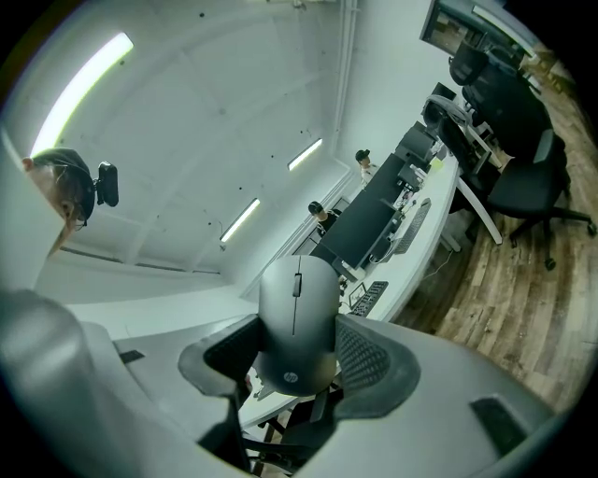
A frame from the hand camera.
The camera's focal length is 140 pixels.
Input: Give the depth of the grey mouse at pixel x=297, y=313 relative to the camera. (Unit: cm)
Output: Depth: 10 cm.
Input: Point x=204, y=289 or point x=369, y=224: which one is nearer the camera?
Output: Point x=369, y=224, by the look of it.
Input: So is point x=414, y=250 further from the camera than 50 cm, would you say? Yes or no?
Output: yes
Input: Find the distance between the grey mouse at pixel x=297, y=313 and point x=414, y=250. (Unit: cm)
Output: Looks like 79 cm.
